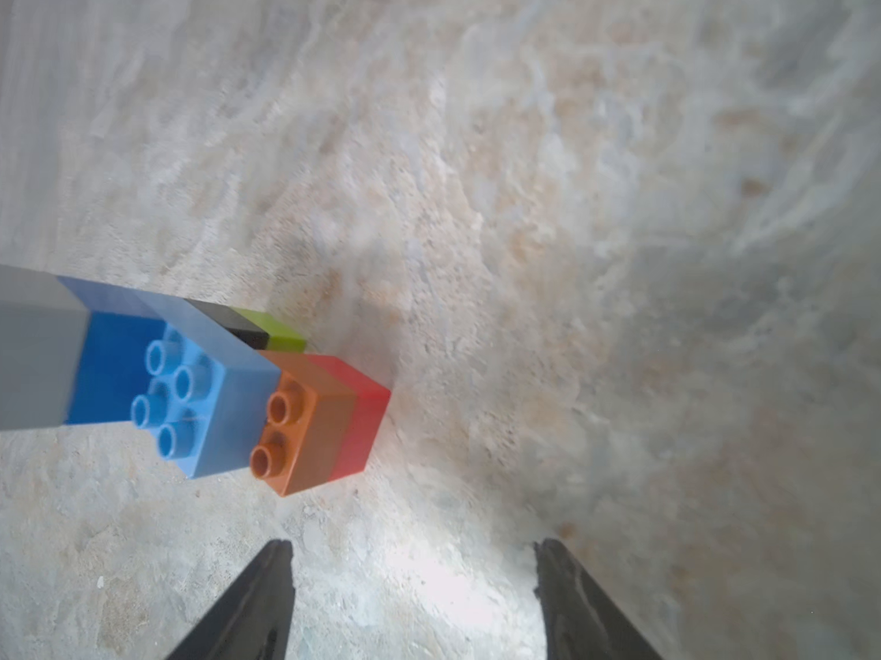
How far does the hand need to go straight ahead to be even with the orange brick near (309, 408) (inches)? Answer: Around 1.1 inches
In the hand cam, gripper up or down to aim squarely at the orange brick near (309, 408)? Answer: Up
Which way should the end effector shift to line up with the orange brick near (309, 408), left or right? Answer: Left
